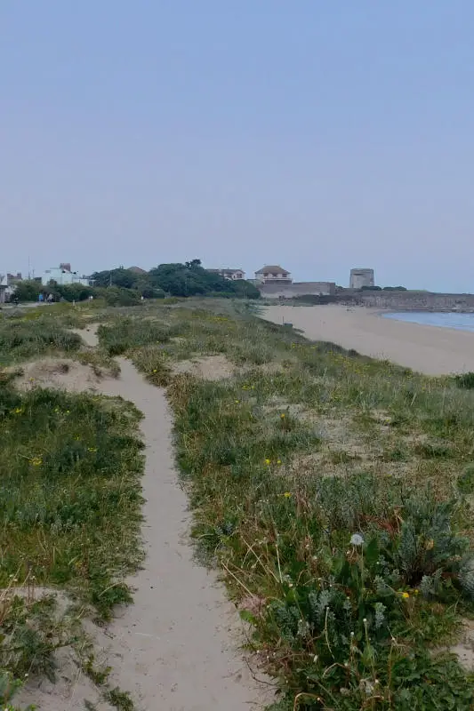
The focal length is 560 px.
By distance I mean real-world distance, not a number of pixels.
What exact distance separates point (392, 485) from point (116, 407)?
267 inches

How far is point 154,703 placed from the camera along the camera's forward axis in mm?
3809

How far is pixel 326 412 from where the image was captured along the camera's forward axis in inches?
408

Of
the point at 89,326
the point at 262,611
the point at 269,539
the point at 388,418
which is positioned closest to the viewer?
the point at 262,611

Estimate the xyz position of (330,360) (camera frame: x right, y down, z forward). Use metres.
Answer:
(3.30, 0.17, 19.61)

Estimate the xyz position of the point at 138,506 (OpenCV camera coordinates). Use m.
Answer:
(-1.24, 1.89, 6.97)

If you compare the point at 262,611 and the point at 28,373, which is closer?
the point at 262,611

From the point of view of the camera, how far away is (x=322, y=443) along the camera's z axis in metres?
8.53

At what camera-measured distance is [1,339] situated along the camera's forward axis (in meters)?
18.5

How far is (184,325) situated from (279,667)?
2154 centimetres

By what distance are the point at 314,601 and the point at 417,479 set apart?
3299mm

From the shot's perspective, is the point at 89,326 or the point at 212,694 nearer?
the point at 212,694

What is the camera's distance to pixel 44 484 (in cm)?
720

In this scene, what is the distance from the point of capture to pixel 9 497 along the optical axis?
21.9ft

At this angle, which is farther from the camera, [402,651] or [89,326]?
[89,326]

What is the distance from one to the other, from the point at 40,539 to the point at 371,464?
14.1ft

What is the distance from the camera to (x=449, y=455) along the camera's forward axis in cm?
781

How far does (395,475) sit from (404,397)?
516 cm

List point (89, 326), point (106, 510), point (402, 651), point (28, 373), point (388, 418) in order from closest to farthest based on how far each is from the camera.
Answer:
point (402, 651) → point (106, 510) → point (388, 418) → point (28, 373) → point (89, 326)

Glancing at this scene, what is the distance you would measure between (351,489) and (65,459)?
4266 millimetres

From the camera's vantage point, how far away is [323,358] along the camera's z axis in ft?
64.7

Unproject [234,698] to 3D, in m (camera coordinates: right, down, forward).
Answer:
(-0.02, 2.37, 3.85)

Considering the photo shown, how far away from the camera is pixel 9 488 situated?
23.4 ft
